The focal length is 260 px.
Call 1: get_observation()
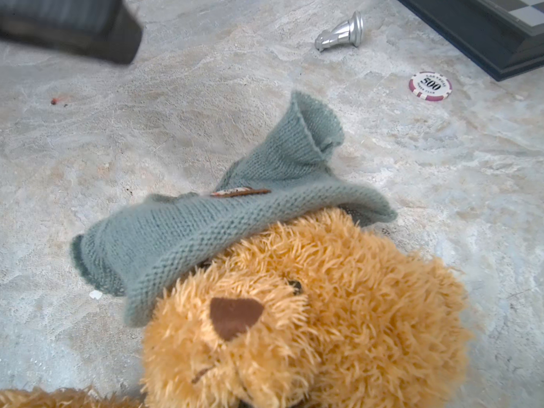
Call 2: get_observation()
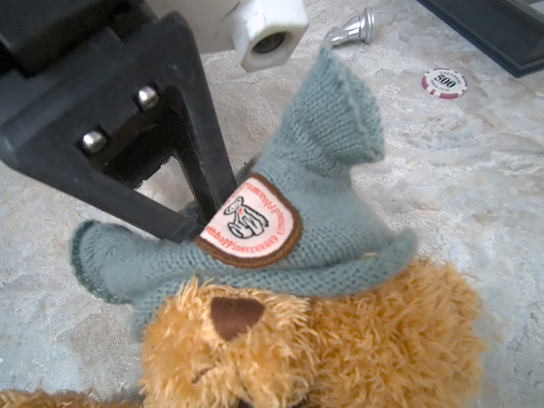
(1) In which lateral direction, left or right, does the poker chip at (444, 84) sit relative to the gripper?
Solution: Right, judging by the image.
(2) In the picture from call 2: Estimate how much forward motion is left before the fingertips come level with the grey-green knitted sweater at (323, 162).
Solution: Approximately 30 millimetres.
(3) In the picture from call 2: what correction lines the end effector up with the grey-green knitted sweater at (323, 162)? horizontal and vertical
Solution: It needs 23 millimetres to the right and 70 millimetres up.
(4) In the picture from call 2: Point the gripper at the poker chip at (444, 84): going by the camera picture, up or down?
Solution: It's up.
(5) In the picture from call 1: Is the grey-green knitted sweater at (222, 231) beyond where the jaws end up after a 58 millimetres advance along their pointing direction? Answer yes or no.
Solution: no
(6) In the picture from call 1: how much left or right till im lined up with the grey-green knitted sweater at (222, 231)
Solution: Estimate: 12 millimetres to the left.
